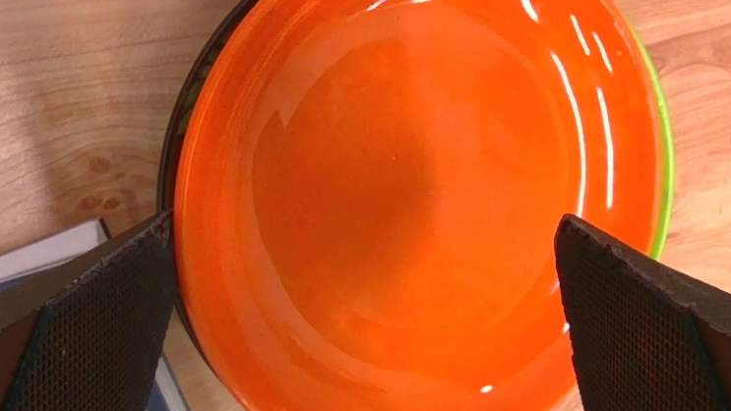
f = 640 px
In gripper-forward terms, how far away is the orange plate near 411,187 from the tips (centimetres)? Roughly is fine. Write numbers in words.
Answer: Three centimetres.
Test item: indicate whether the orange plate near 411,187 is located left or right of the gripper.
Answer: Right.
